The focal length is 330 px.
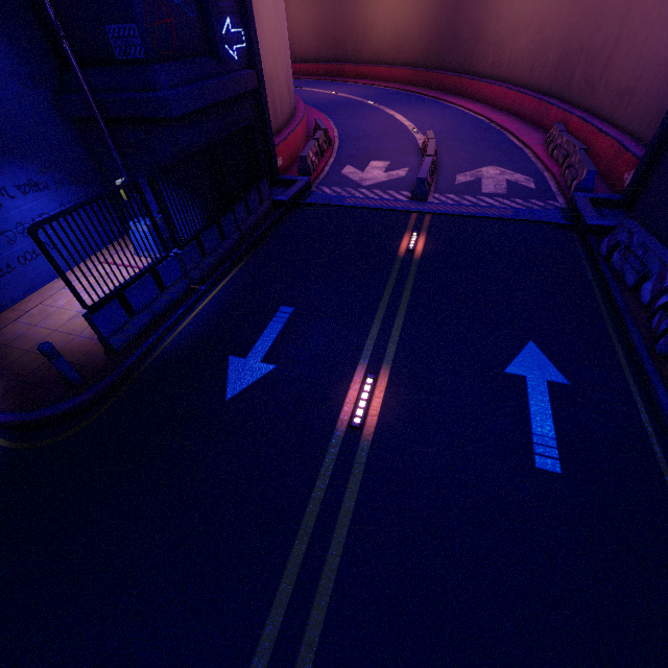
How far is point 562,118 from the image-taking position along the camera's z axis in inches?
651

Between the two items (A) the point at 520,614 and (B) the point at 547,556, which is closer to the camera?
(A) the point at 520,614

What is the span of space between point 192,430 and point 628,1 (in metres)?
21.7

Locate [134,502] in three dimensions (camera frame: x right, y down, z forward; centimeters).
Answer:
(-307, 259, 513)

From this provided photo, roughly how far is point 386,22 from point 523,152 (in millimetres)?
27091

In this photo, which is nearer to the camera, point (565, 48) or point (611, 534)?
point (611, 534)

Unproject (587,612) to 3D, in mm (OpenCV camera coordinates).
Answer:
(2982, 3278, 3936)

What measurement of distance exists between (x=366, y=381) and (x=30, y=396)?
6578 mm

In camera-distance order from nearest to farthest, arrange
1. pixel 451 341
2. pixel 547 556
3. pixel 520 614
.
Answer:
pixel 520 614 → pixel 547 556 → pixel 451 341

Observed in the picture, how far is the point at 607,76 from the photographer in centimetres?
1424

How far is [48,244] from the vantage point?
9336 mm

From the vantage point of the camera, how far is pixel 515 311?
25.8 feet

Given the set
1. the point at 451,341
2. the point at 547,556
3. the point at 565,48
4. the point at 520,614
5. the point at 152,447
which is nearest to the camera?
the point at 520,614

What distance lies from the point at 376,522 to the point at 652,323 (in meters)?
7.05

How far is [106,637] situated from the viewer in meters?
4.00

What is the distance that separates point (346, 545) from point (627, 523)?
387 centimetres

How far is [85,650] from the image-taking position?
3.93 metres

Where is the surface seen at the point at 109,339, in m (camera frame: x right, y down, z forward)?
(-4.75, 0.12, 7.06)

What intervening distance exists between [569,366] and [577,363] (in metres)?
0.21

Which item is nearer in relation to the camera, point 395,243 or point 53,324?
point 53,324

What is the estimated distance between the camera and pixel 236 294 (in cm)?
894

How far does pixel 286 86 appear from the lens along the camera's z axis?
16.8m

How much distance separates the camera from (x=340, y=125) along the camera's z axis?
22.2 m
